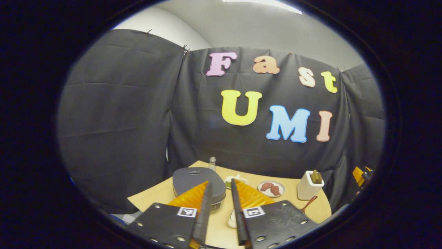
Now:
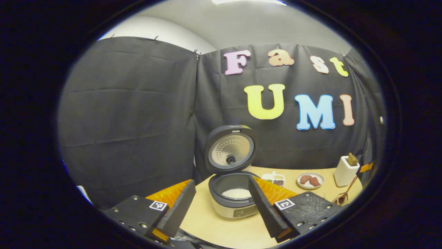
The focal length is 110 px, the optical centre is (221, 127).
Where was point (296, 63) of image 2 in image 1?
[281, 72]
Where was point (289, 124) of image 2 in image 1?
[260, 132]
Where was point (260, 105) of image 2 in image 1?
[233, 110]
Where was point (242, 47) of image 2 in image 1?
[231, 48]
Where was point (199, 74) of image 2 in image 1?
[181, 71]
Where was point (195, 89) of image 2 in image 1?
[175, 86]
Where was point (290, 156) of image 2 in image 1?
[256, 162]
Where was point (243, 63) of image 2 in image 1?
[226, 66]
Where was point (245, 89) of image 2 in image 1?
[222, 92]
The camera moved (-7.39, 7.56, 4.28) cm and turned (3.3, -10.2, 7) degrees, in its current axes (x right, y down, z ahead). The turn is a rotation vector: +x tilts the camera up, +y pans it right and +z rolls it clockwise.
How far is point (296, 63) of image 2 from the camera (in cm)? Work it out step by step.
In image 1: (281, 72)
Lens distortion: too large to triangulate
Depth by eye ≈ 66.6 cm
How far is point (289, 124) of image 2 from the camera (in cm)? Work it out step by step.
In image 1: (260, 132)
Lens distortion: too large to triangulate
Depth by eye ≈ 77.2 cm
